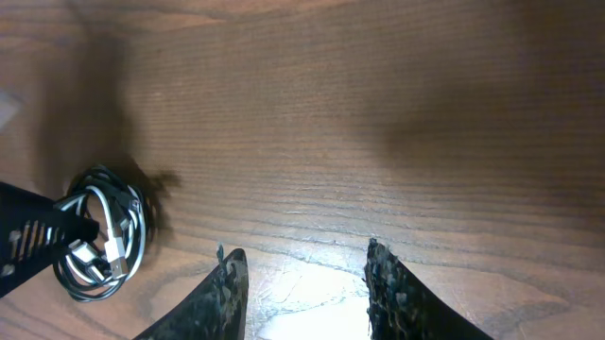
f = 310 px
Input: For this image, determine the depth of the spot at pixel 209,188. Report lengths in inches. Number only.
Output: 9.0
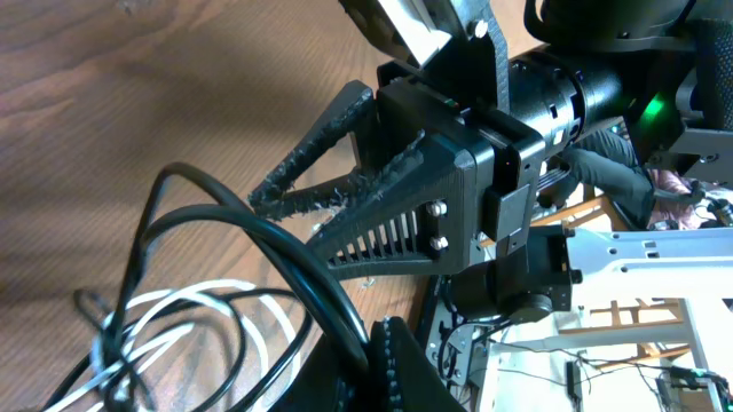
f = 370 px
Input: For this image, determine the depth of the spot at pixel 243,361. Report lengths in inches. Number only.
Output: 11.6
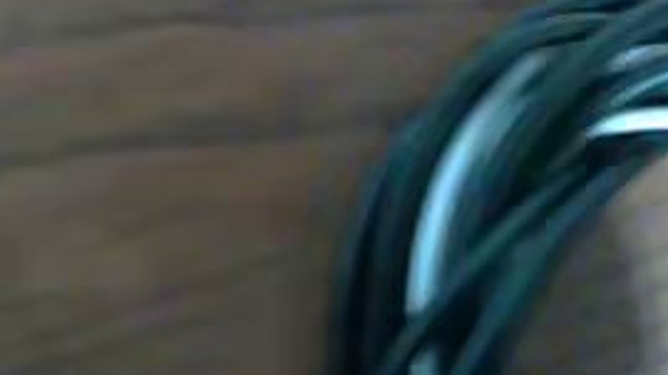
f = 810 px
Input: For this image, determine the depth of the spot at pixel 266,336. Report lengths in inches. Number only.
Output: 4.1
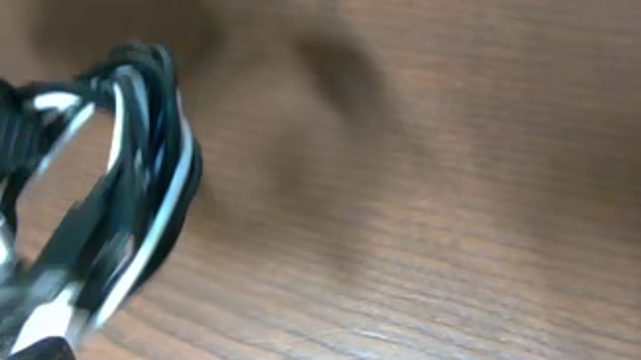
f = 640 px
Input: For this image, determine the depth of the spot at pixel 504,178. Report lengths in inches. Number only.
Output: 8.8
